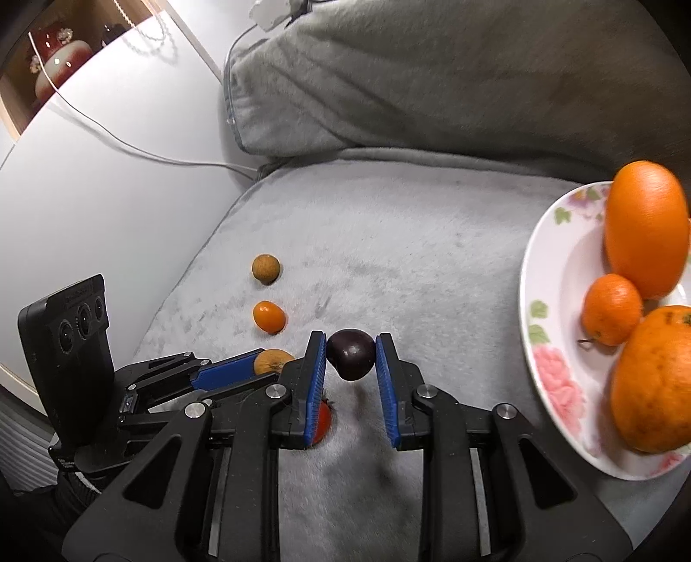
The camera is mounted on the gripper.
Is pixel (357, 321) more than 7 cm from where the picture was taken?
Yes.

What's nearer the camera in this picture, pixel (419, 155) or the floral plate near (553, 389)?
floral plate near (553, 389)

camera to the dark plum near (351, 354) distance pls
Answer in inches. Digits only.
5

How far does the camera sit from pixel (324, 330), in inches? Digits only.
7

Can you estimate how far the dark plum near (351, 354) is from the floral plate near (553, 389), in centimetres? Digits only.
9

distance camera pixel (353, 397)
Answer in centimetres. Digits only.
15

